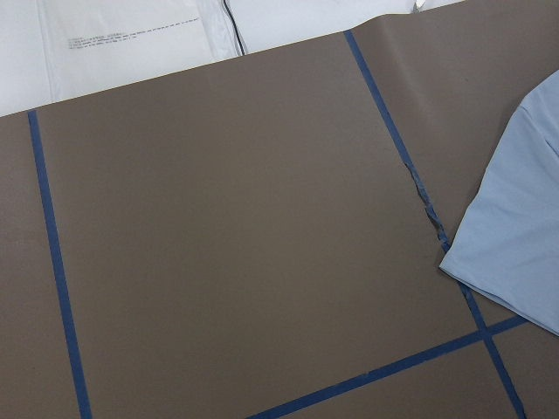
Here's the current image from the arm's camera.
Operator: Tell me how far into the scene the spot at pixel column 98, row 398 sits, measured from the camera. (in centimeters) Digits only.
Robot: 38.8
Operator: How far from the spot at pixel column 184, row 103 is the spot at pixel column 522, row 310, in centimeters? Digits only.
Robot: 44.4
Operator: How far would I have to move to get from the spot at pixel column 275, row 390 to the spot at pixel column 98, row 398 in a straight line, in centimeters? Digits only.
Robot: 17.0
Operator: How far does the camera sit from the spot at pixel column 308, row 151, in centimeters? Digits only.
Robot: 47.6
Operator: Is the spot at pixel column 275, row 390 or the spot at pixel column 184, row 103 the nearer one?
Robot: spot at pixel column 275, row 390
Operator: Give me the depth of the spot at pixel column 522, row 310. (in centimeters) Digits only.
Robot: 43.1
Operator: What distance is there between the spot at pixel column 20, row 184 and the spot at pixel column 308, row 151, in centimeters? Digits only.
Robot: 32.4
